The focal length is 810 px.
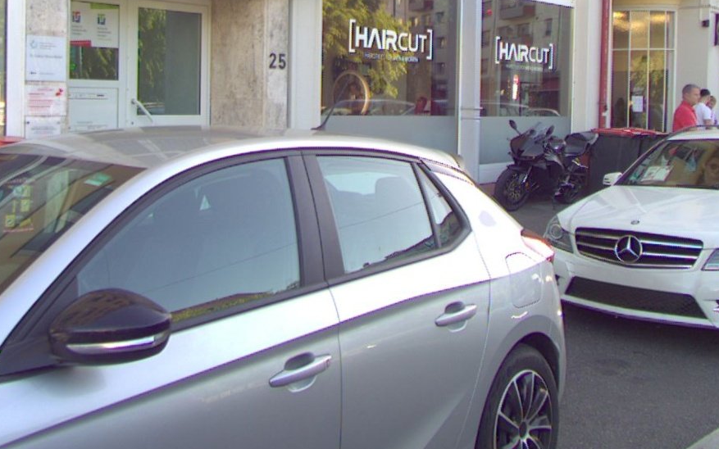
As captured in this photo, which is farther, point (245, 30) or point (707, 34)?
point (707, 34)

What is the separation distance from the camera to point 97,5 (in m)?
7.39

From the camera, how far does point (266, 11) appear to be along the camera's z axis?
789 centimetres

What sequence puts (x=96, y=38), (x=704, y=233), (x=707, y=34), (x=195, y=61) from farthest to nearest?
1. (x=707, y=34)
2. (x=195, y=61)
3. (x=96, y=38)
4. (x=704, y=233)

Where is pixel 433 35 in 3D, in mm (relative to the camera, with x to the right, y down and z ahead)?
(908, -2269, 10142)

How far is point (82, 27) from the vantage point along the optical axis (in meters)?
7.30

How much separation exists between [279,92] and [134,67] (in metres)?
2.42

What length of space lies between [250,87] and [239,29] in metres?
0.61

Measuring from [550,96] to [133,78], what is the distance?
252 inches

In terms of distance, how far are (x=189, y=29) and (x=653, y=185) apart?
194 inches

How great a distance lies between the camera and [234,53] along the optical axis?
8215 millimetres

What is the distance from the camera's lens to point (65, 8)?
20.5 ft

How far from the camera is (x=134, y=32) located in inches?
373

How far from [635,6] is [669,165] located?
33.2ft

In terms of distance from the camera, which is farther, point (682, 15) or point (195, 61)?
point (682, 15)

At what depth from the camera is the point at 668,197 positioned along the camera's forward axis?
6.20 metres

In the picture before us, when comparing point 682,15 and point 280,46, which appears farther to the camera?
point 682,15

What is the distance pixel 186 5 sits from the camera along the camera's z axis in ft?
26.8

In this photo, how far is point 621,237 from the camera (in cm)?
588

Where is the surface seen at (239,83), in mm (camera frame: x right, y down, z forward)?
(-1241, -1395, 8217)

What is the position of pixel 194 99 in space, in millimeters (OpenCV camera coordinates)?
(-1825, -1320, 8767)

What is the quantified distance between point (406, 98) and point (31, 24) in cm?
1139

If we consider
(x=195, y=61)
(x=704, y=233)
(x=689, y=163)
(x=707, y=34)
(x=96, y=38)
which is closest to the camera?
(x=704, y=233)
